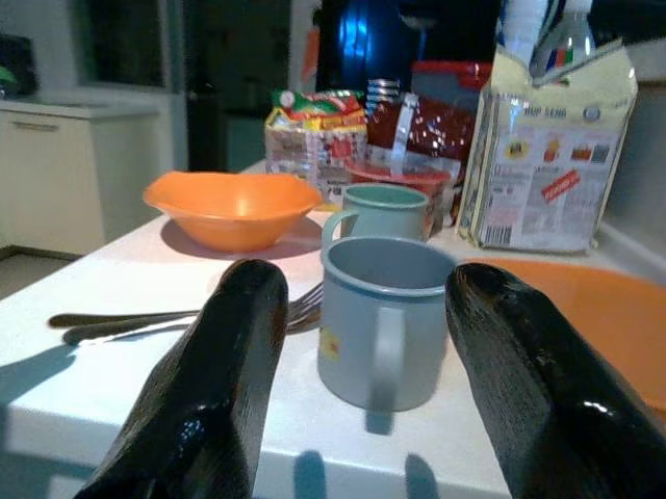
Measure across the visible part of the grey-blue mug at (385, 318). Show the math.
True size ≈ 10.5 cm
Edge pixels: (382, 411), (389, 238)
Apparent size = √((389 − 382)² + (411 − 238)²) = 173 px
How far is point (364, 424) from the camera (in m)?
0.227
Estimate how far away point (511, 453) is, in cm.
7.3
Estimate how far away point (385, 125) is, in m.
0.564
